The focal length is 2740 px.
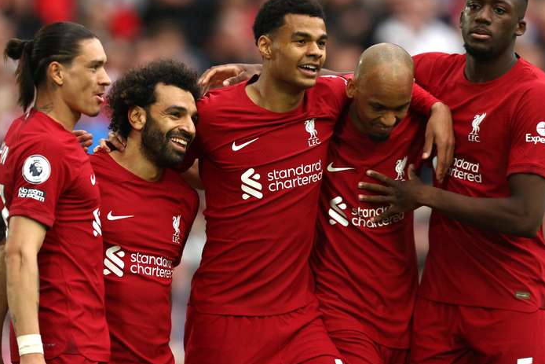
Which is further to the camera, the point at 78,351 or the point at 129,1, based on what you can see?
the point at 129,1

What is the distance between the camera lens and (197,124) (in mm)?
15587

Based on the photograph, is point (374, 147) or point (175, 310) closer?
point (374, 147)

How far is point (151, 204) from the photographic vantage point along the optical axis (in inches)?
600

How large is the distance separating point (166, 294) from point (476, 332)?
1775 mm

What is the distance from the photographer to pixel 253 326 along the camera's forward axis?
15.5m

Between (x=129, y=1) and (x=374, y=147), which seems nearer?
(x=374, y=147)

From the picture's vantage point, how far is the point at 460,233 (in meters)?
15.8

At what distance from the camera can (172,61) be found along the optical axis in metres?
15.8

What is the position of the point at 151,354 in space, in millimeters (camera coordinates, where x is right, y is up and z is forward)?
(-661, -948, 14998)

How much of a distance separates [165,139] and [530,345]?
2.36 metres

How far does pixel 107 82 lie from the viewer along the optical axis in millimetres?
14579

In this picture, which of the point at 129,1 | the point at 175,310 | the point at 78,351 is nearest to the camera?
the point at 78,351

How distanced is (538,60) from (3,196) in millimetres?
18525

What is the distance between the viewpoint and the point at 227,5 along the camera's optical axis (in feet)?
104

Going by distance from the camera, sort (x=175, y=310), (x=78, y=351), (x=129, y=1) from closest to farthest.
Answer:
1. (x=78, y=351)
2. (x=175, y=310)
3. (x=129, y=1)

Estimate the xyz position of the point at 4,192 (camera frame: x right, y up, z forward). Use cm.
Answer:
(-139, -5, 1414)

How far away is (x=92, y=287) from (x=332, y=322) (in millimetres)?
1989

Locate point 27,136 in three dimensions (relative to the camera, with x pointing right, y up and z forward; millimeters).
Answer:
(-1252, 233, 13997)

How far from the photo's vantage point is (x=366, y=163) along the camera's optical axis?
51.7ft

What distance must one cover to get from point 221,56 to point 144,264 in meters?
15.8

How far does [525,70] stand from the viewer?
50.6 feet

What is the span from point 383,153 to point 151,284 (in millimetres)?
1676
